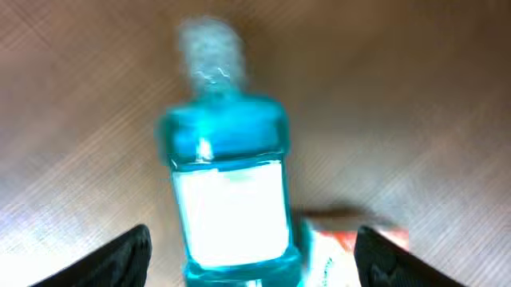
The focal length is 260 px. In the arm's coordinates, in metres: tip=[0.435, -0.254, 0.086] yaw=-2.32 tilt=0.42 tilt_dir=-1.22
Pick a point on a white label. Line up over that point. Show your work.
White label: pixel (232, 210)
Where the gripper would land: (234, 198)
Gap right in the picture ≈ -0.001 m
Gap up in the picture ≈ -0.006 m
Picture right, in the arm's axes = (cos(yaw), sin(yaw)) = (cos(-2.32), sin(-2.32)) = (-0.681, -0.732)
Picture up, in the arm's axes = (-sin(yaw), cos(yaw)) = (0.732, -0.681)
Move = gap right · picture right + gap up · picture up = -0.001 · (-0.681, -0.732) + (-0.006) · (0.732, -0.681) = (-0.004, 0.005) m
New position = tip + move = (0.435, -0.254) + (-0.004, 0.005) = (0.431, -0.249) m
Distance to move = √((-0.004)² + 0.005²) = 0.006 m
Already lined up (within 0.02 m)? 0.006 < 0.02, so yes
